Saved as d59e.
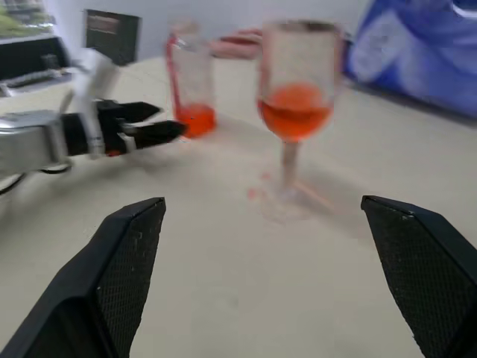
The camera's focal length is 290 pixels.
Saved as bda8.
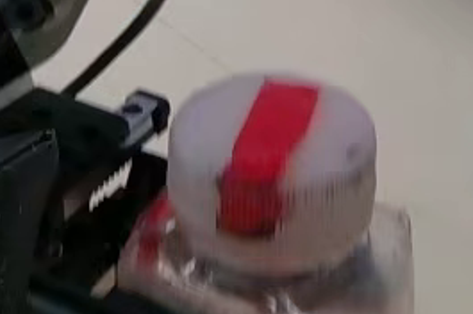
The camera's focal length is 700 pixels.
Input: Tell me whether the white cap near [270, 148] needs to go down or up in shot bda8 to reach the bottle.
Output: Down.
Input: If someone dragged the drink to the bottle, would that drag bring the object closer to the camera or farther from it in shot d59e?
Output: Farther.
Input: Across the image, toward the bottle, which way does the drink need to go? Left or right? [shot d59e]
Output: Left.
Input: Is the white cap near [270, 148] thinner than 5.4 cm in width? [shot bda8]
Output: Yep.
